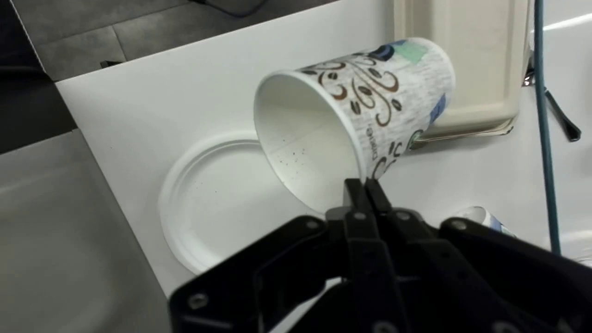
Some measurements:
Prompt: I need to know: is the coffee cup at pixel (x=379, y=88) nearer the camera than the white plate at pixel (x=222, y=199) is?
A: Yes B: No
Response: A

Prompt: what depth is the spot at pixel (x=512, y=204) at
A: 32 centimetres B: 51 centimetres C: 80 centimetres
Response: B

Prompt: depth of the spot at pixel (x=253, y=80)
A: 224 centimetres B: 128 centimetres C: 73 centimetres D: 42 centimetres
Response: D

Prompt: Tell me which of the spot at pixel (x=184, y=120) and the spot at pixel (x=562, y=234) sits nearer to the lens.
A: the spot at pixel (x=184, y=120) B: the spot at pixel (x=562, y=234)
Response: A

